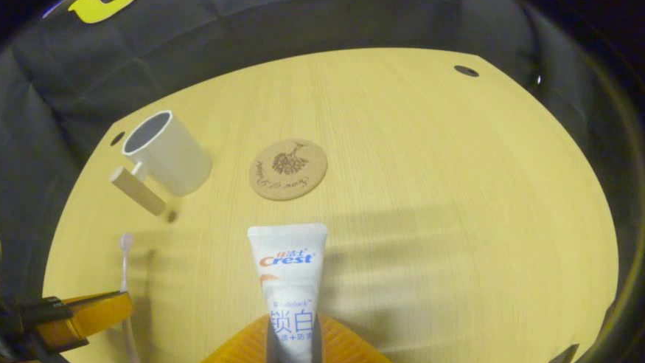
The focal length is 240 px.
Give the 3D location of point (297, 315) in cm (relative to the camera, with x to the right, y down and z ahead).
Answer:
(-1.2, 8.3, 11.0)

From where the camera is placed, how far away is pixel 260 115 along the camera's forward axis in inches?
14.29

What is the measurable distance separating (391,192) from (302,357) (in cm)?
19.0

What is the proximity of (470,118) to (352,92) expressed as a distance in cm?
19.5

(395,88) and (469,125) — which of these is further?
(395,88)

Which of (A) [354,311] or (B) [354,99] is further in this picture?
(B) [354,99]

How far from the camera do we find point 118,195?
0.306 meters

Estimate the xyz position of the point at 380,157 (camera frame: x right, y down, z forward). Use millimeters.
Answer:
(68, -33, 271)

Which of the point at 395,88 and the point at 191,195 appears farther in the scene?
the point at 395,88

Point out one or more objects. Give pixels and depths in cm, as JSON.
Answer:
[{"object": "white toothpaste tube", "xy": [290, 277], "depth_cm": 11.7}, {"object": "cup", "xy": [169, 155], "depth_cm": 22.7}, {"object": "coaster", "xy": [288, 170], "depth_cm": 27.5}]

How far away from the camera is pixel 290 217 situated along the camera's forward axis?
236 millimetres

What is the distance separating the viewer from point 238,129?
348 mm

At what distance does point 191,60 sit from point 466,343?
2.738ft

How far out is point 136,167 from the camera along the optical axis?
20.3 cm

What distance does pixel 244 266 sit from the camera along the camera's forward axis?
0.677 feet

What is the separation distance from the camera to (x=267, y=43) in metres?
0.510

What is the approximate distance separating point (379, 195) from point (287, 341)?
17.7cm

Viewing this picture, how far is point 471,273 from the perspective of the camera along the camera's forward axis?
0.172 metres
